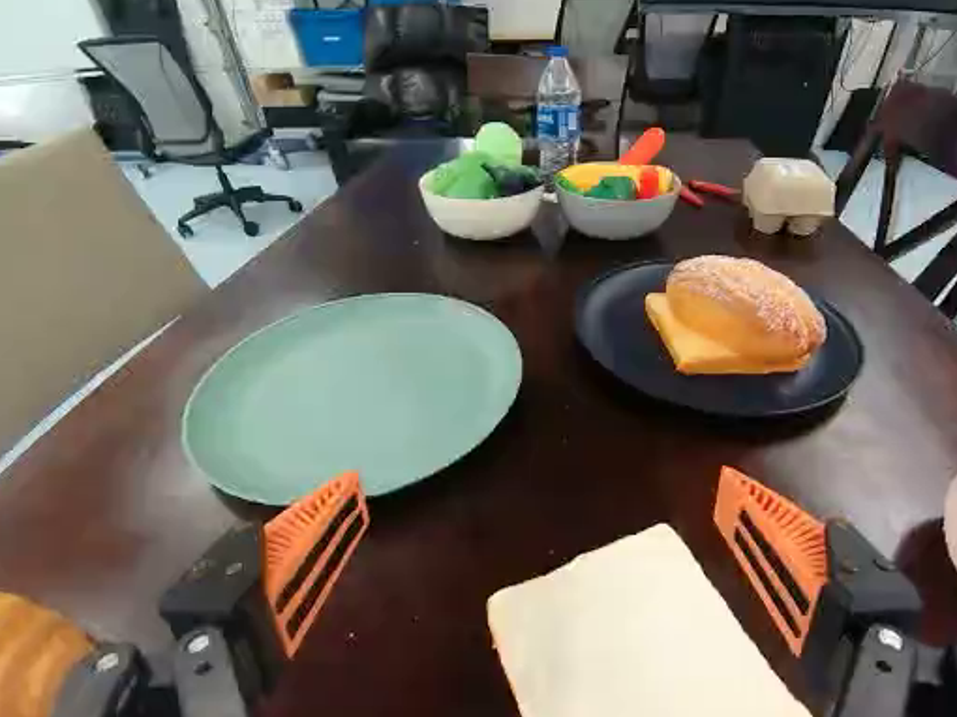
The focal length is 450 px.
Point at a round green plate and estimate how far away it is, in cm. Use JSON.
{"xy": [383, 385], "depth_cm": 37.4}
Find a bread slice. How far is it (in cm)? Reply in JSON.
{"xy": [655, 708], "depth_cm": 18.8}
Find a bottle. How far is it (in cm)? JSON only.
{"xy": [558, 94], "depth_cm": 61.6}
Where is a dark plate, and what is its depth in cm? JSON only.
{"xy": [618, 333], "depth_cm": 42.5}
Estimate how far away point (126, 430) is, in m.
0.342
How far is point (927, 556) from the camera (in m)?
0.258
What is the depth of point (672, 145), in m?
0.972
